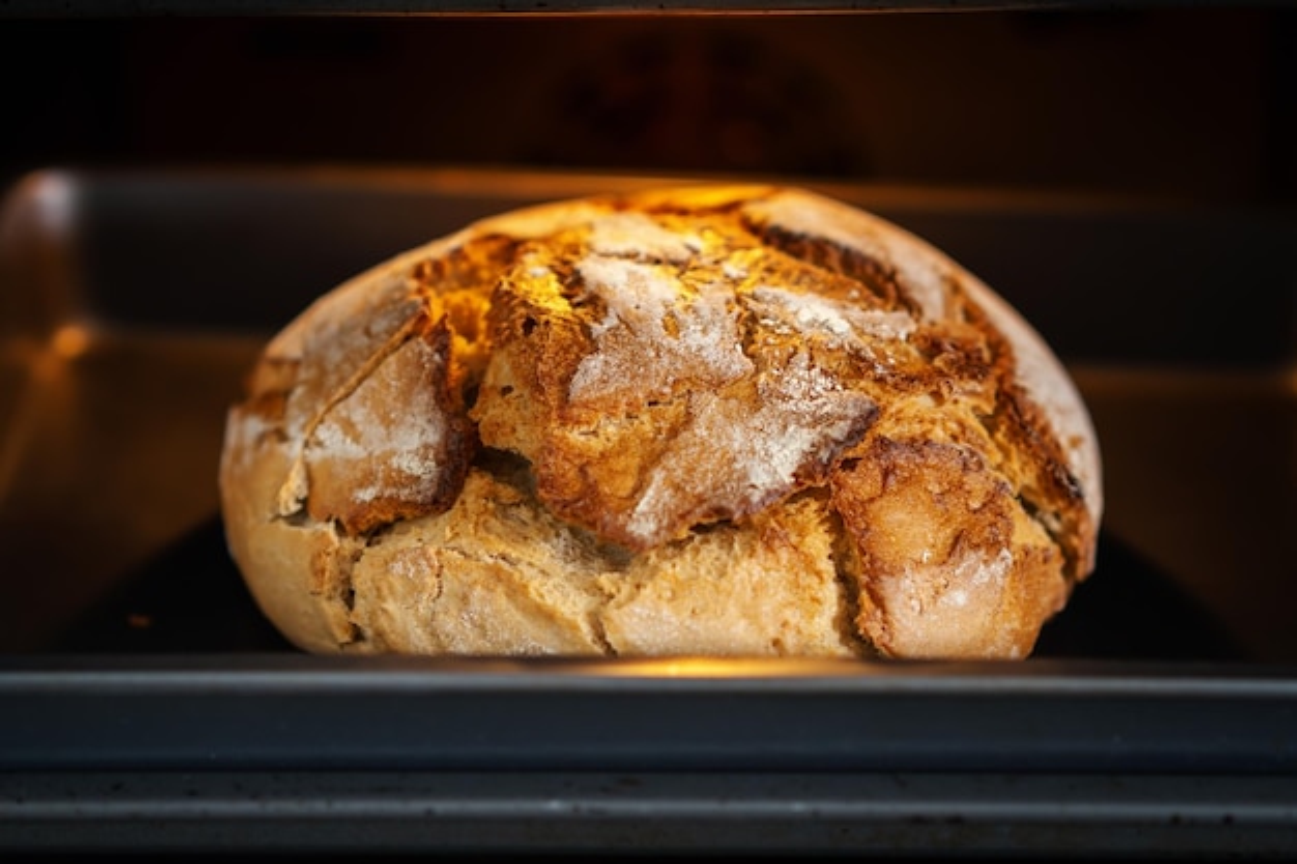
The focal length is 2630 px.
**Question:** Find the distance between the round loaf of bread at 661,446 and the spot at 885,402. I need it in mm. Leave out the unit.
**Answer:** 62

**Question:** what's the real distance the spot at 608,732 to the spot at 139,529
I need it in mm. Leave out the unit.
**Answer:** 258

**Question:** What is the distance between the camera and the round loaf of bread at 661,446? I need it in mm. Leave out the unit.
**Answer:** 677

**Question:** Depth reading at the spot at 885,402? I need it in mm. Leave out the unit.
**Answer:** 692

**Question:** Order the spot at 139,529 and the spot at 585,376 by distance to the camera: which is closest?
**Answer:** spot at 585,376

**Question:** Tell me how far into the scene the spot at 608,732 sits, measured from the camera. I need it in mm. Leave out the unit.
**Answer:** 619

